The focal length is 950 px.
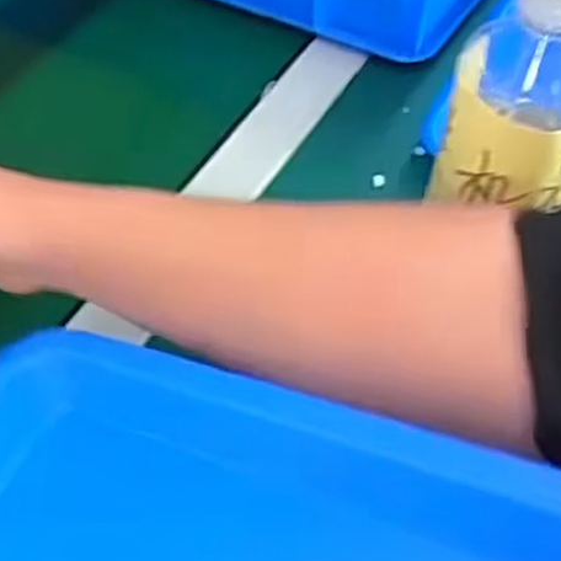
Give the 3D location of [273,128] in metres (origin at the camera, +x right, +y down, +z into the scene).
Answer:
(-0.005, -0.102, 0.627)

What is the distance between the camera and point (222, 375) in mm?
386

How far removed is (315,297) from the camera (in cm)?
39.4

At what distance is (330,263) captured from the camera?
1.316 feet

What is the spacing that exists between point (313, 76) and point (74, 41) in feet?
0.634

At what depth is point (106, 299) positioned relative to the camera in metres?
0.432

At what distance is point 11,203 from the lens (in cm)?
40.4

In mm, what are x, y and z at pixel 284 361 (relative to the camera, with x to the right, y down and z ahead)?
(1, 32, 399)

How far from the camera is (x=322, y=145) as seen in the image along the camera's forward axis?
593 millimetres

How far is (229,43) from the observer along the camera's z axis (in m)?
0.695

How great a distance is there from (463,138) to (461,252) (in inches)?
2.86

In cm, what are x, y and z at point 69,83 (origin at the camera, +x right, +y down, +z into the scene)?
(-16.5, -15.4, 71.7)

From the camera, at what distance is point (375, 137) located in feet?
1.983

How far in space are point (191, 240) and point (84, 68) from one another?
0.354 metres

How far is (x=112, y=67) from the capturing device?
70.9 cm

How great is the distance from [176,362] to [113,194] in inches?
3.18
